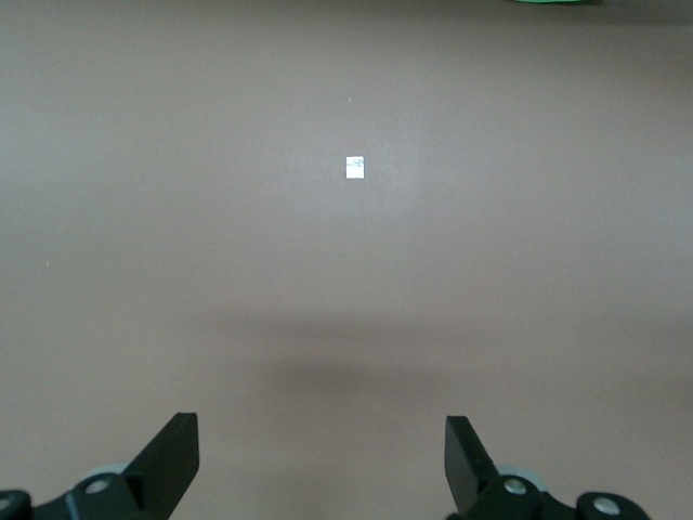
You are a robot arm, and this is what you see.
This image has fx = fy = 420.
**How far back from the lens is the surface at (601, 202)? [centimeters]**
58.1

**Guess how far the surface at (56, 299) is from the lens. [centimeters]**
62.1

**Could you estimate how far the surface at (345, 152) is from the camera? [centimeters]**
58.6

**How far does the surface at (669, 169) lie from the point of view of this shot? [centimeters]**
57.3

